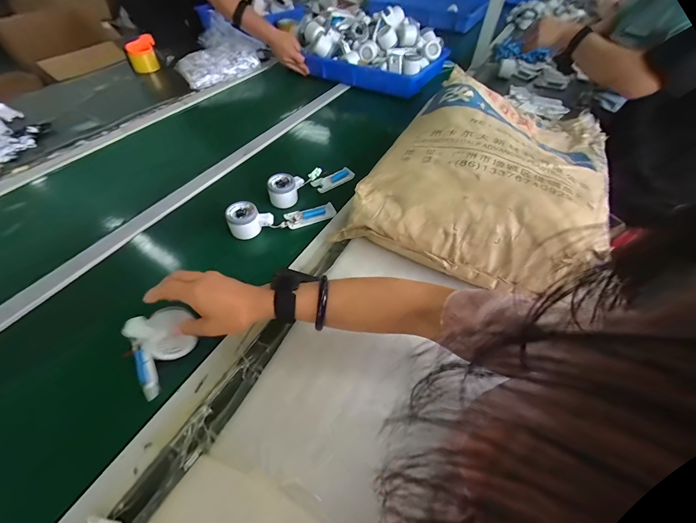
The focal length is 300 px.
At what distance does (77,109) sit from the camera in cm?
101.3

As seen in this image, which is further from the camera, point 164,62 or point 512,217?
point 164,62

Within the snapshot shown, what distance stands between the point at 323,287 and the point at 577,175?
56.3 centimetres

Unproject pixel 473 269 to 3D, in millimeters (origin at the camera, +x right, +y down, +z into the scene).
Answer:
(206, 12, 489)

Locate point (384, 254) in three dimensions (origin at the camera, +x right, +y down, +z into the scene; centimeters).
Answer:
(6.6, -1.2, 54.3)

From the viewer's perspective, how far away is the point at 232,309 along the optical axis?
0.359 m

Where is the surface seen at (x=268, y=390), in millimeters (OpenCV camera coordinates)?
(-109, 177, 411)

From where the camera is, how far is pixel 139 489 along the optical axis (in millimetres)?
349

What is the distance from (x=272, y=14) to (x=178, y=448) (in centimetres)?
162.9

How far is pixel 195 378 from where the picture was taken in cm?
42.1

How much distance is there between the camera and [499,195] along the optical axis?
47.2cm

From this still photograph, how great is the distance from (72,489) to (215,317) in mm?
482

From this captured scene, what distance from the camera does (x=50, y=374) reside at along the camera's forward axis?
0.580 m

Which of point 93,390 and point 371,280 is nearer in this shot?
point 371,280

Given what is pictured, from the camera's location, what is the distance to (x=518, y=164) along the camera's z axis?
0.533 metres

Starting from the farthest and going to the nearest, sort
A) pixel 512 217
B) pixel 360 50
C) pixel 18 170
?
pixel 360 50
pixel 18 170
pixel 512 217

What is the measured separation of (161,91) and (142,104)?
83mm

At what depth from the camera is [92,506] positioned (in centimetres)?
32.5

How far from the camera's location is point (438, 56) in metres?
0.981

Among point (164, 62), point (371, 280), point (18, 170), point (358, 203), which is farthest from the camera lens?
point (164, 62)

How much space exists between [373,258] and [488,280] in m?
0.193

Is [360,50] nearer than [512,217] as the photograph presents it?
No

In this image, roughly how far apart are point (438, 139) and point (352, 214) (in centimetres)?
23.7
